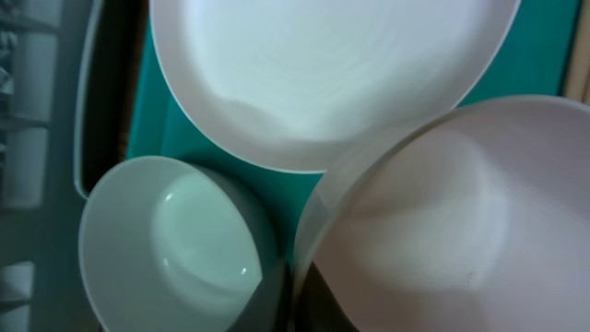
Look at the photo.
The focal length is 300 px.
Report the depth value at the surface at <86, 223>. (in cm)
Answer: Estimated at 17.2 cm.
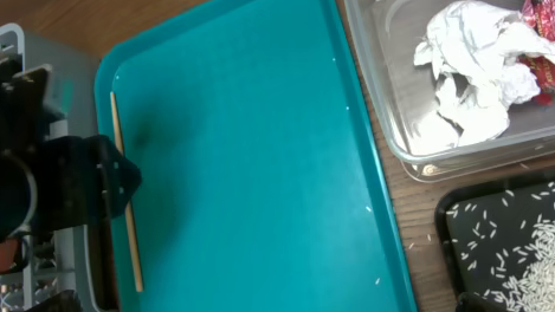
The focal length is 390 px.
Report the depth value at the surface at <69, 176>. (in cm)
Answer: Estimated at 27.5 cm.
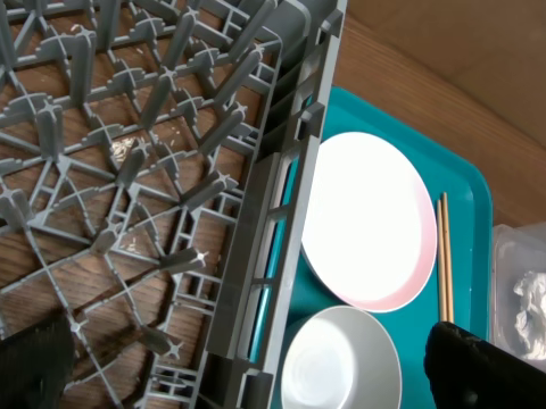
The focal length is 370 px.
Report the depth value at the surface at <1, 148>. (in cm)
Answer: Estimated at 24.5 cm.
